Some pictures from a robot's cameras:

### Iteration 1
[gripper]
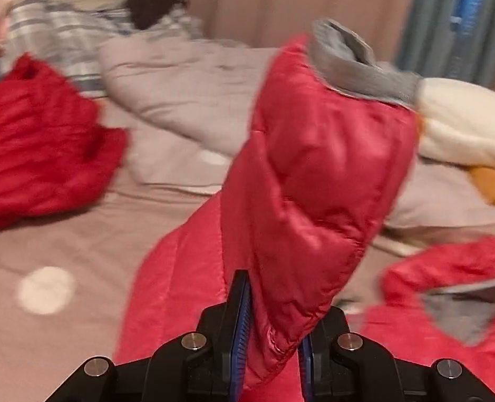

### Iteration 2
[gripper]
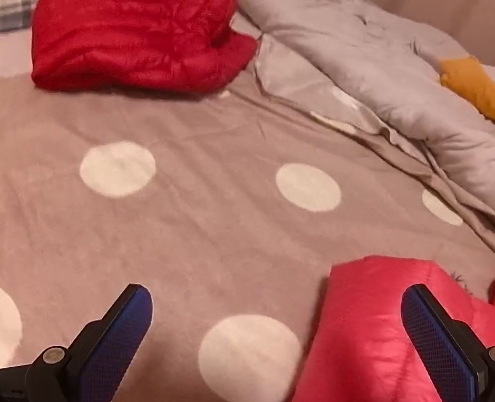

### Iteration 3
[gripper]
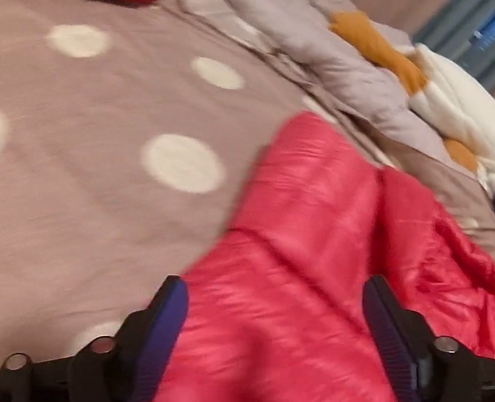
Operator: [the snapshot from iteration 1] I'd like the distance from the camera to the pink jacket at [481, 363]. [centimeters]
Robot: 26.0cm.
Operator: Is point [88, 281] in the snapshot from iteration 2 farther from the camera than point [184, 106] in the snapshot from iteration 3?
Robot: No.
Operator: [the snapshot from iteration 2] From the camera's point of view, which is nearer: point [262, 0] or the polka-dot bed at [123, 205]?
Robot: The polka-dot bed at [123, 205].
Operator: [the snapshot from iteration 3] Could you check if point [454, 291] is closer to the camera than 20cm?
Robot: No.
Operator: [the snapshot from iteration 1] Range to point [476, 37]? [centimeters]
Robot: 84.6cm.
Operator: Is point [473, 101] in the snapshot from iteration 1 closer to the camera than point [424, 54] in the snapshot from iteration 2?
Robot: Yes.
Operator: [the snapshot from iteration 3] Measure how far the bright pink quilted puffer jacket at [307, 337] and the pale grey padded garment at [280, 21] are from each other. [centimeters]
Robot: 58.9cm.
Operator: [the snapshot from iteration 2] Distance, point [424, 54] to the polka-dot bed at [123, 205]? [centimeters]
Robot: 82.4cm.
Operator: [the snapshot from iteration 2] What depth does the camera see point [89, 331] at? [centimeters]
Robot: 7.9cm.
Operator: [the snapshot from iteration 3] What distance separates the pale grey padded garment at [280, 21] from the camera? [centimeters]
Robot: 57.8cm.
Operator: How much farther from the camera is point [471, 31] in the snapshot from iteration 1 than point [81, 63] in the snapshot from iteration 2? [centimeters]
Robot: 55.4cm.
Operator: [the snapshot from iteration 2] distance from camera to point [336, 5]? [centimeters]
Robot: 70.2cm.
